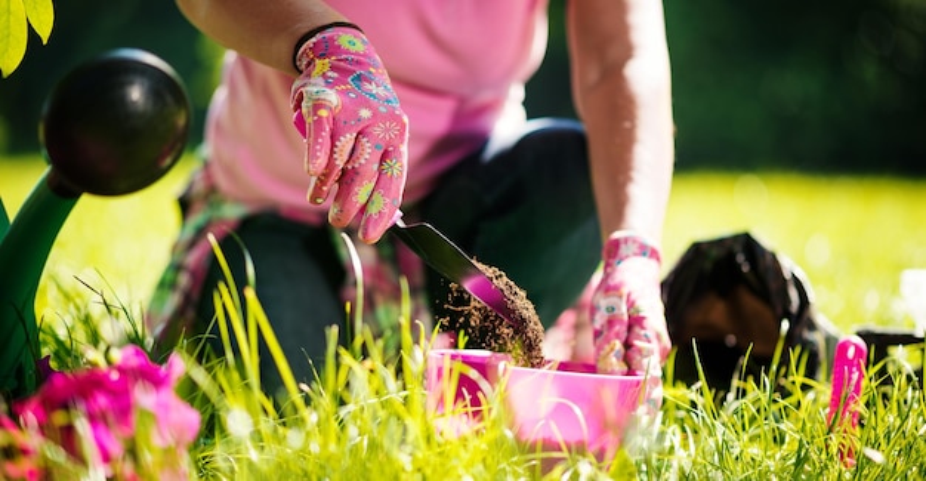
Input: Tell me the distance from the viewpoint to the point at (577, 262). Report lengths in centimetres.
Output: Depth: 199.7 cm.
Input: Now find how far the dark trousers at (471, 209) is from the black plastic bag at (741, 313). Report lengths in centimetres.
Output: About 33.4 cm.
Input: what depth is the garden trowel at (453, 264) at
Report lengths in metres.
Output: That's 1.462 m.
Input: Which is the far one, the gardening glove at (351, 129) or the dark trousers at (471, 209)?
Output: The dark trousers, it's more distant.
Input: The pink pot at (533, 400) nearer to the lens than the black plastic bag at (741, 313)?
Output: Yes
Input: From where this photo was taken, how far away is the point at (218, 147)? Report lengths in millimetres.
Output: Around 2077 mm.
